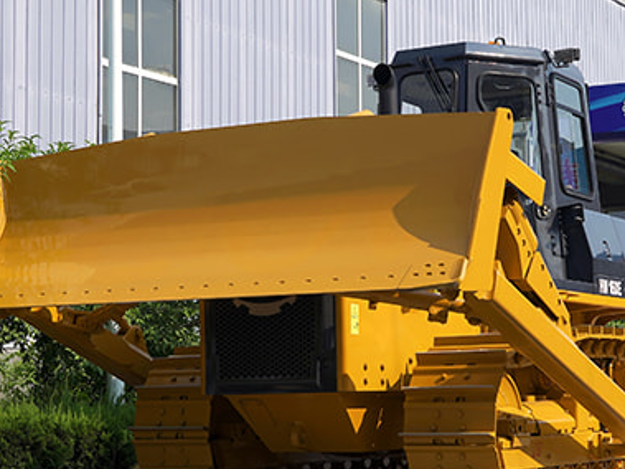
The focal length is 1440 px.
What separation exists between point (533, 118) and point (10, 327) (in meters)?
4.79

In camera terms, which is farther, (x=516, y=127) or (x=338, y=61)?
(x=338, y=61)

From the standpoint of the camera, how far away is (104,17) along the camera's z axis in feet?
62.8

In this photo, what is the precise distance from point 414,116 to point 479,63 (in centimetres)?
305

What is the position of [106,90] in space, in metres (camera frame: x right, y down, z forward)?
(-2.73, -1.91, 19.14)

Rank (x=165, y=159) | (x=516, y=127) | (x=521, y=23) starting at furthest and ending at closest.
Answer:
(x=521, y=23) → (x=516, y=127) → (x=165, y=159)

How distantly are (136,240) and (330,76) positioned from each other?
44.6 feet

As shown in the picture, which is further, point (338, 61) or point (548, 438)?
point (338, 61)

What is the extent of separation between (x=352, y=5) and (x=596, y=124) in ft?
20.1

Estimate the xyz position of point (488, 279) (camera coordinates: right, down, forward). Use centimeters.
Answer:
(114, 29, 928)

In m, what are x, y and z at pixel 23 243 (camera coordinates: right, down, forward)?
(-2.12, 0.07, 10.58)

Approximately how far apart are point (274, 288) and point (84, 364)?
25.0 feet

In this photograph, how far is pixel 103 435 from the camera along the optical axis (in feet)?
46.4

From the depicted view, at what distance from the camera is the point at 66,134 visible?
1820cm

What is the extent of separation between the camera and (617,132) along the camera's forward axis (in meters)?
27.2

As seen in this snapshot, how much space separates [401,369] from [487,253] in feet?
7.80

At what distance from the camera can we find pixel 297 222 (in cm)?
962

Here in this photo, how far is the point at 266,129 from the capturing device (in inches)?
395

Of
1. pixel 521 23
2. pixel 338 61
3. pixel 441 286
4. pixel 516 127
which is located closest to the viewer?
pixel 441 286

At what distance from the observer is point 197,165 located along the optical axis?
10178mm

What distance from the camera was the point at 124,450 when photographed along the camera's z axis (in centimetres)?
1439

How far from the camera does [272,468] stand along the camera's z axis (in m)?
12.6

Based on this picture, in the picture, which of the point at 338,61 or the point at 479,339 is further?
the point at 338,61
